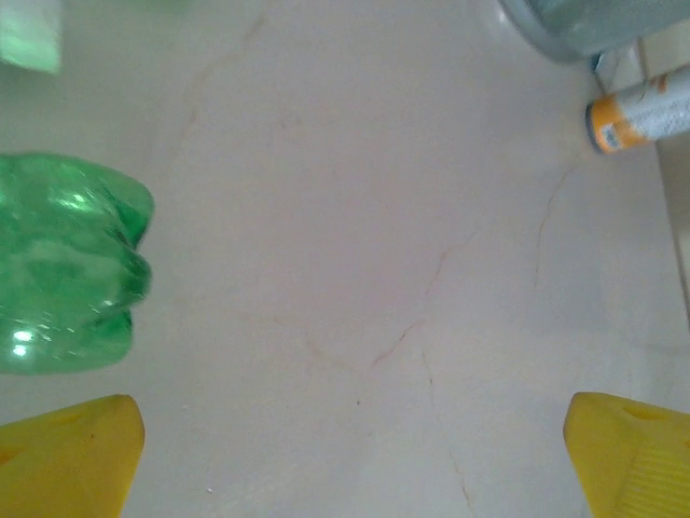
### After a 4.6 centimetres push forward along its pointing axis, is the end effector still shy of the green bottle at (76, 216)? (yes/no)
no

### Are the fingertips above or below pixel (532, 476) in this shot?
above

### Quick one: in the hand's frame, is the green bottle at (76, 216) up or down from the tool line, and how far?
up: 3.6 centimetres

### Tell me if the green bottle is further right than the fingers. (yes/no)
no

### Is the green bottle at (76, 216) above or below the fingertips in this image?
above

